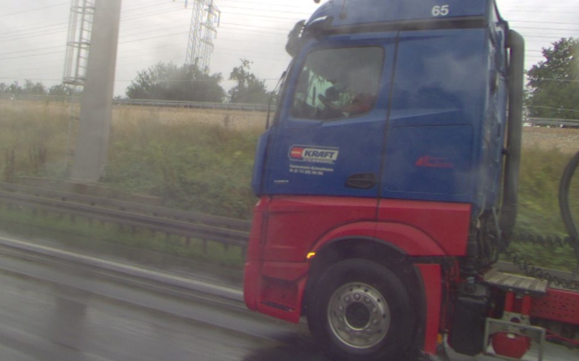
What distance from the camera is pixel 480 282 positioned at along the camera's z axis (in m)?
6.12

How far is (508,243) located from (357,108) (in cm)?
178

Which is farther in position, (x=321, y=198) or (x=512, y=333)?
(x=321, y=198)

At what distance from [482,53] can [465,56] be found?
0.46 feet

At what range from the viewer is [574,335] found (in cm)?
581

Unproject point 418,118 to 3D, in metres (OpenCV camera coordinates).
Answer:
(1.16, -0.54, 5.88)

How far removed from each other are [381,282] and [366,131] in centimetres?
138

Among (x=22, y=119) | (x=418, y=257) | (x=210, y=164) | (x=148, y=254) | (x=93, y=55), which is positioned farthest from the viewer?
(x=22, y=119)

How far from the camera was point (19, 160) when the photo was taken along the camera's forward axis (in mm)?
21954

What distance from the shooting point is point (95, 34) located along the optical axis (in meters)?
18.3

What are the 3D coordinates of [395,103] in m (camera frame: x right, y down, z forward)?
(0.97, -0.69, 5.93)

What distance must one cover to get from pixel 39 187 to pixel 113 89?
3.80 m

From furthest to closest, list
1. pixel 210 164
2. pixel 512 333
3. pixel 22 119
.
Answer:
pixel 22 119
pixel 210 164
pixel 512 333

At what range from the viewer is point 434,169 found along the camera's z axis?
5758mm

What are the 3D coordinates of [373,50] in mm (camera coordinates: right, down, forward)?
(781, -1198, 6088)

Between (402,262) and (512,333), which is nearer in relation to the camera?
(512,333)

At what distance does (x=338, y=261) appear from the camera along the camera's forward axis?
19.8 feet

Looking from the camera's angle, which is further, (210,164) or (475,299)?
(210,164)

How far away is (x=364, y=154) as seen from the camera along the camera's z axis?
19.8 feet

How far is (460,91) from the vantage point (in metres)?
5.73

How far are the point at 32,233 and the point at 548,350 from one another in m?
13.6

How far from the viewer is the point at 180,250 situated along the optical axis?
13485 millimetres

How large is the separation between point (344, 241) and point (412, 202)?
2.42ft
